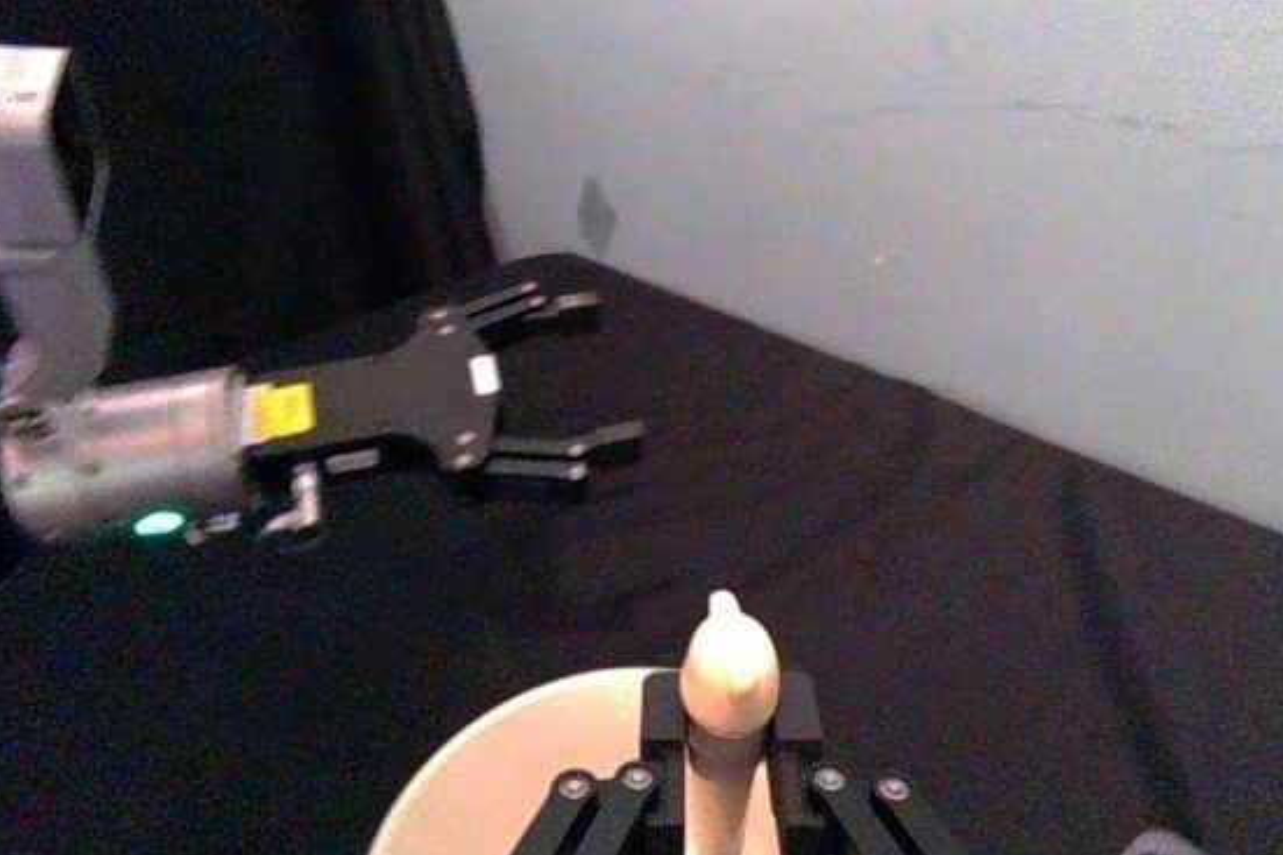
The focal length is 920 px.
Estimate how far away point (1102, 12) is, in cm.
39.6
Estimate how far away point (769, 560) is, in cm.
45.0
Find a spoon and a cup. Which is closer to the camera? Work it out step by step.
Spoon: pixel (729, 683), depth ≈ 14.0 cm
Cup: pixel (438, 830), depth ≈ 27.5 cm
Compare the depths: 14.0 < 27.5
Closer: spoon
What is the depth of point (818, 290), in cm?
62.2
